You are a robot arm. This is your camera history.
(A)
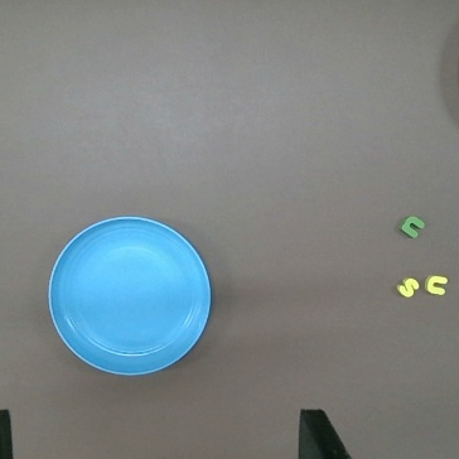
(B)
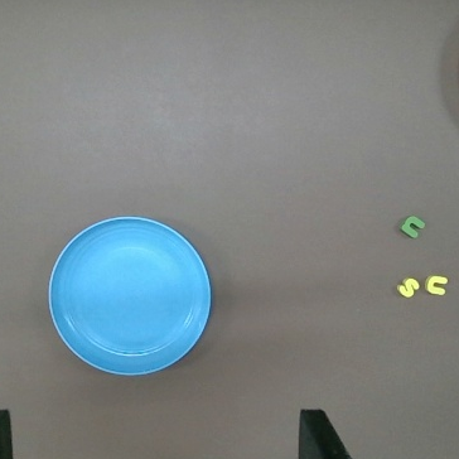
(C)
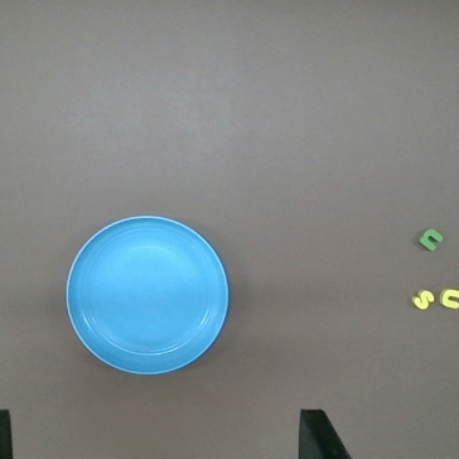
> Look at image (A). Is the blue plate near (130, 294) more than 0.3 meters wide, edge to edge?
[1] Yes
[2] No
2
